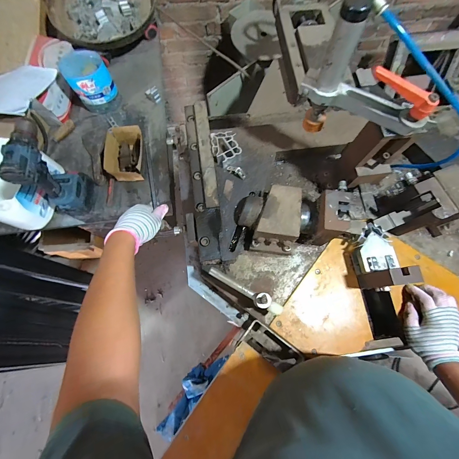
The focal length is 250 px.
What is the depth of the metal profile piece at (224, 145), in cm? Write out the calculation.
Opposite edges: (225, 131), (225, 163)
True size ≈ 7.3 cm
Size in the image = 163 - 131 = 32 px
Depth = focal length × true size / size in the image = 250 × 7.3 / 32 = 57.0 cm
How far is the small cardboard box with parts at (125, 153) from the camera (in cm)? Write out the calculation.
Opposite edges: (123, 126), (123, 181)
True size ≈ 16.7 cm
Size in the image = 181 - 126 = 55 px
Depth = focal length × true size / size in the image = 250 × 16.7 / 55 = 75.9 cm
